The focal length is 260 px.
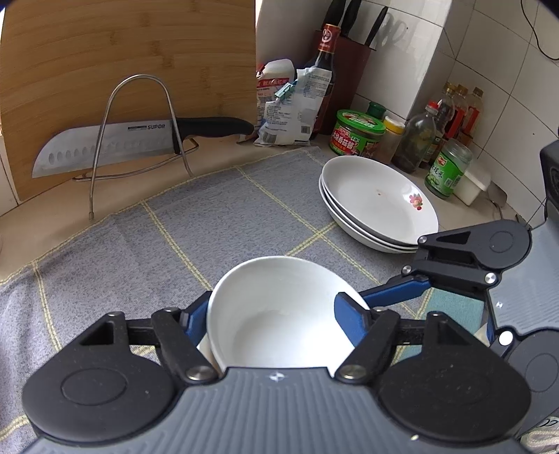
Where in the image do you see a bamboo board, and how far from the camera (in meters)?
[122,52], 0.194 meters

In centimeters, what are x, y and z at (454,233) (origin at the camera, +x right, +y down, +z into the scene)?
(12.1, -0.1, 14.8)

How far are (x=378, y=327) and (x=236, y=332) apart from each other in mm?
91

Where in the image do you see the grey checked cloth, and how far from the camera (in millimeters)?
(210, 238), 271 millimeters

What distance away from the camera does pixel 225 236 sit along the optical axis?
0.914 ft

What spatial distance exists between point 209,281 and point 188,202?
0.115 metres

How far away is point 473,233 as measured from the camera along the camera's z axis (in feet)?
0.438

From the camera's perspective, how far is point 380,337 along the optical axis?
76 millimetres

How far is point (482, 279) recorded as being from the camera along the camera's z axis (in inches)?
4.25

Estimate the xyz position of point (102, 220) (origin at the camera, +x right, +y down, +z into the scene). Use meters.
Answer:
(-0.198, -0.016, 0.249)

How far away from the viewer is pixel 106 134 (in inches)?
8.52

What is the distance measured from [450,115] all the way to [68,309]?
767 mm

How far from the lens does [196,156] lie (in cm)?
37.5

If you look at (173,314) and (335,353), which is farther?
(335,353)

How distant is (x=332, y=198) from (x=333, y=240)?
0.052 metres

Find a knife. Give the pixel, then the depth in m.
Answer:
(105, 150), 0.226 m

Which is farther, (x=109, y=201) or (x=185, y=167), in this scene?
(x=185, y=167)

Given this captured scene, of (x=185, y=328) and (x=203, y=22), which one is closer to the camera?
(x=185, y=328)

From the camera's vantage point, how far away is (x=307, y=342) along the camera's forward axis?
165 mm

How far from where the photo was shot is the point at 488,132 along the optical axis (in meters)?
0.642
